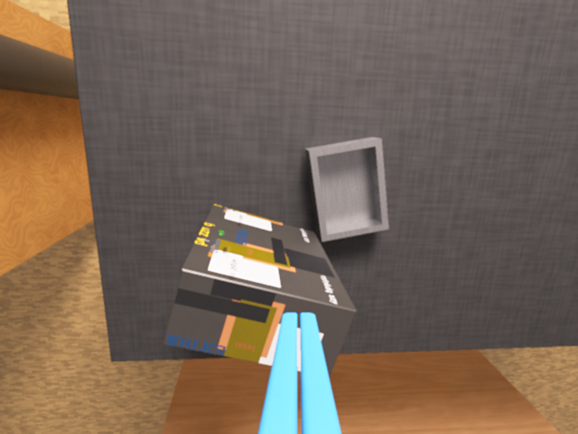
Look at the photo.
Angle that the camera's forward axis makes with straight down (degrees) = 17
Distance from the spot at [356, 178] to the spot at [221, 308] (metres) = 0.231
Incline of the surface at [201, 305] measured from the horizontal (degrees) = 0
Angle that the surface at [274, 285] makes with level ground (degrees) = 90
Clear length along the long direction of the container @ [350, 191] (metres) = 0.089
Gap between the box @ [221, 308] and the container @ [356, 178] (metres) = 0.004
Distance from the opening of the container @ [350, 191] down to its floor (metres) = 0.023
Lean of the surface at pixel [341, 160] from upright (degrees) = 90
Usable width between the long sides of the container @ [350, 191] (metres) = 0.064
